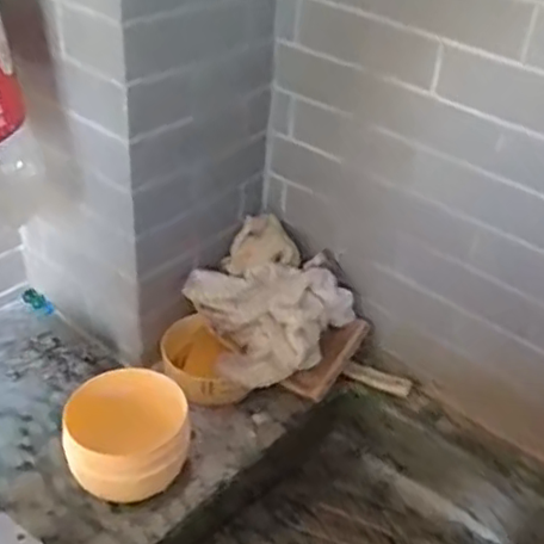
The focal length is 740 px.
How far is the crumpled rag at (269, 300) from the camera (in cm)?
75.9
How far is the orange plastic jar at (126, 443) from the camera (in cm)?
64.6
